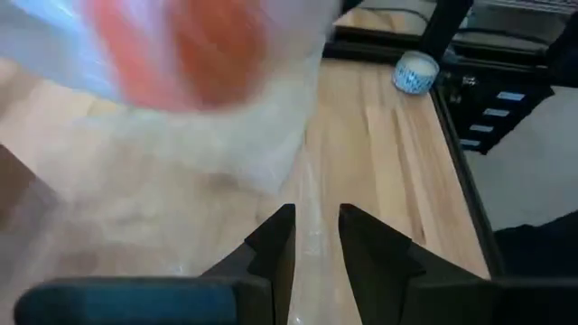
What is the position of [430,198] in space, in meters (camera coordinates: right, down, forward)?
(0.169, 0.040, 0.356)

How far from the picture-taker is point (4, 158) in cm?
25.5

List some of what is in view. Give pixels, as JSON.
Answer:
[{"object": "clear sheet", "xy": [308, 193]}]

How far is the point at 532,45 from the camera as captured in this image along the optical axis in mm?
526

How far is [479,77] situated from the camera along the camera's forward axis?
1.699 ft

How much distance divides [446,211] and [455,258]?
0.06 m

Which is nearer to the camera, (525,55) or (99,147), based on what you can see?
(99,147)

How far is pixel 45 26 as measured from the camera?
4.94 inches

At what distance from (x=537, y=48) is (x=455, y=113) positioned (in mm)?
170

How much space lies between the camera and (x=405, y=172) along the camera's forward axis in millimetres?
375

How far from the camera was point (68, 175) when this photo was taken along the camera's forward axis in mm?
322

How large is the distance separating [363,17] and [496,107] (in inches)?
12.12

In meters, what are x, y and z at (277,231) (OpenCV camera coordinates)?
(-0.004, 0.018, 0.080)

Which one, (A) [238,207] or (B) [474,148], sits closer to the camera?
(A) [238,207]

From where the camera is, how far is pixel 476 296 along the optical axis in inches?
1.55

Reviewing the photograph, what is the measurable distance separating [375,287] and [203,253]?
0.25 metres

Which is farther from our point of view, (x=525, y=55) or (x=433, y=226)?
(x=525, y=55)

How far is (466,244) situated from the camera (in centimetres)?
32.4
